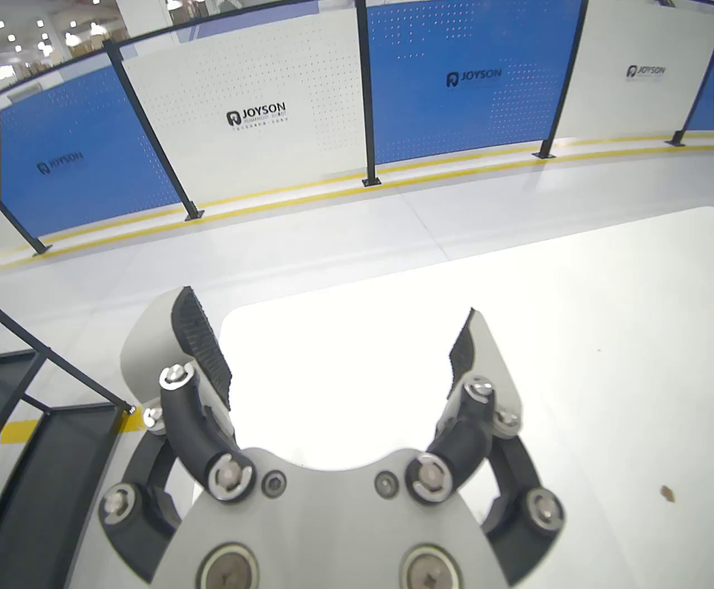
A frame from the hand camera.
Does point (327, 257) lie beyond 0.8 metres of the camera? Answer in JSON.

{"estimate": true}

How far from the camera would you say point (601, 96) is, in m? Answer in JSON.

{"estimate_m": 1.775}

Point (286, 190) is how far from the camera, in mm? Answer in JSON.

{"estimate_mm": 2028}

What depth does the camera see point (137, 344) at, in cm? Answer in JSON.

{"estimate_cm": 9.5}

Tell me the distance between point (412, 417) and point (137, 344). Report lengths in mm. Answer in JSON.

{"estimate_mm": 253}

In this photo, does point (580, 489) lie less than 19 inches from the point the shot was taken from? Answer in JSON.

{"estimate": true}

